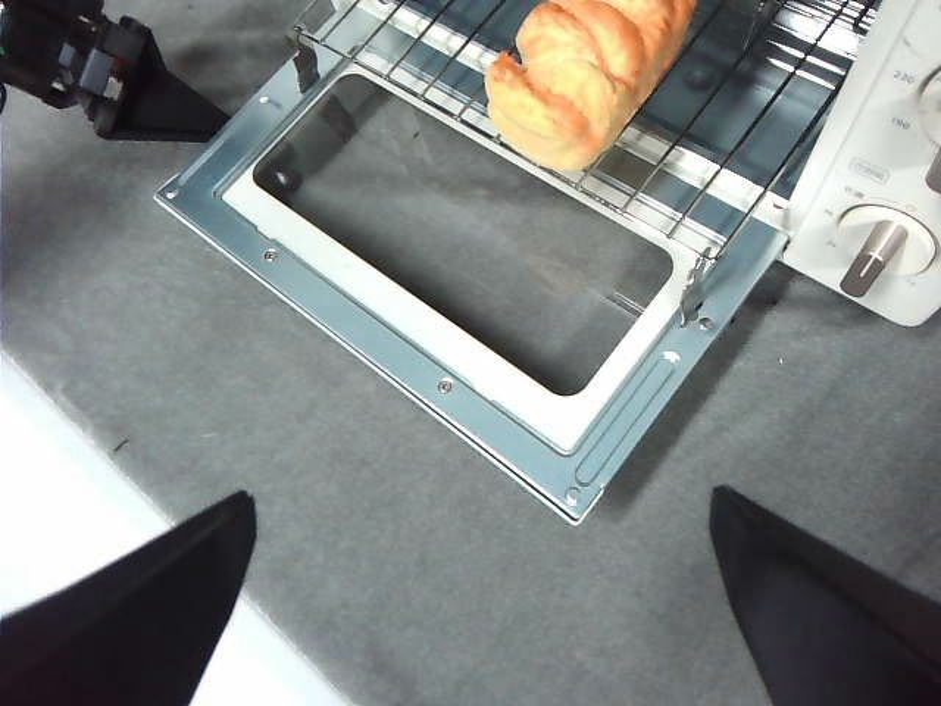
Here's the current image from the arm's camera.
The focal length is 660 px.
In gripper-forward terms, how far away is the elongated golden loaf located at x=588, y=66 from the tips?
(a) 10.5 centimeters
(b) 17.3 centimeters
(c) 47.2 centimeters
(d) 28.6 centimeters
(b)
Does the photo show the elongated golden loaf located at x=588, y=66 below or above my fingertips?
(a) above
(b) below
(a)
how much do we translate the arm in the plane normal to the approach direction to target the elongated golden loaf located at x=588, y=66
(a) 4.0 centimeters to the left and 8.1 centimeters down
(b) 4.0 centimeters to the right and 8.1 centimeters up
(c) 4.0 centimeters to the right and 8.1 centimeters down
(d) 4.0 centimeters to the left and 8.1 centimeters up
(b)
